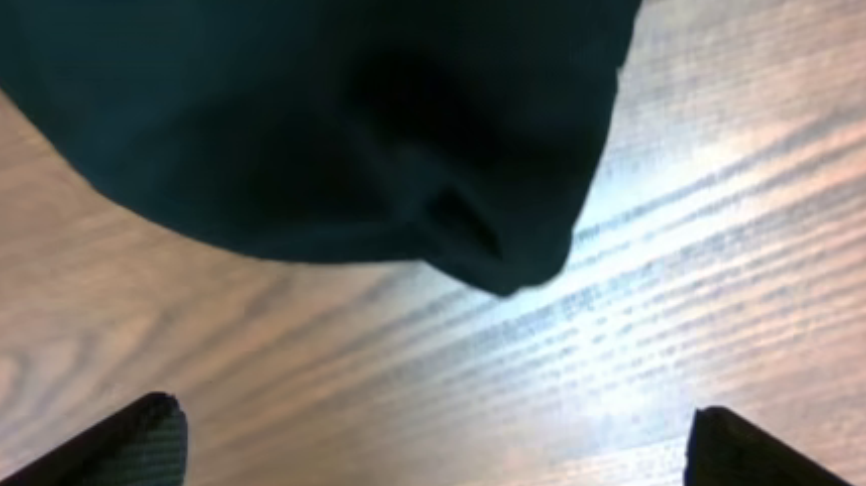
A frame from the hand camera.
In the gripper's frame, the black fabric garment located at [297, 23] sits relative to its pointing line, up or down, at 3.7 cm up.
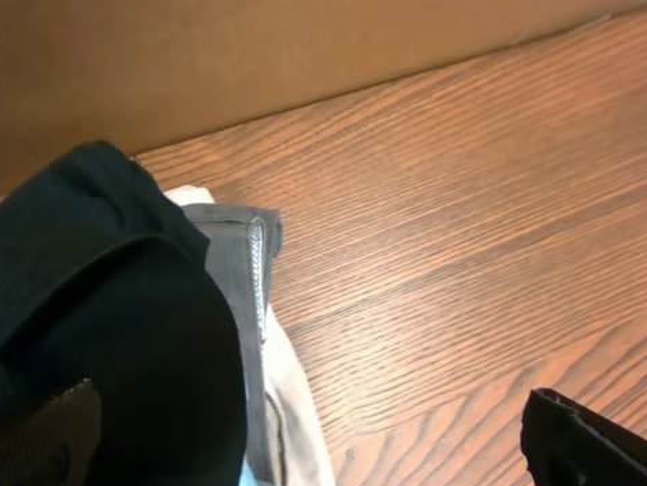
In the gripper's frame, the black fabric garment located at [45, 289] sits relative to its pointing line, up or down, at 1.3 cm up.
